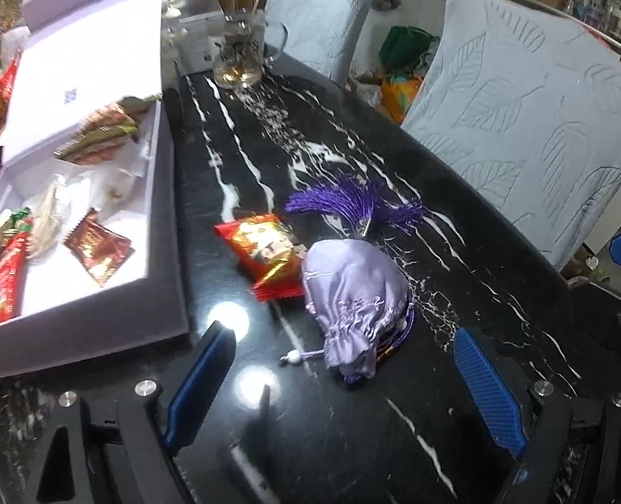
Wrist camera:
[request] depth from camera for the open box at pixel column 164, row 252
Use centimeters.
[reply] 16.9
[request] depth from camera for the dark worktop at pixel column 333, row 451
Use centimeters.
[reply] 13.2
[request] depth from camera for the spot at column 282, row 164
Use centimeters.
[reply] 26.9
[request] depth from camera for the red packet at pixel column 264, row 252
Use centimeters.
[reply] 17.2
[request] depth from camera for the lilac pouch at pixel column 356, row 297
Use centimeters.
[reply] 14.7
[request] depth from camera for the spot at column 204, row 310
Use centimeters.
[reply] 18.1
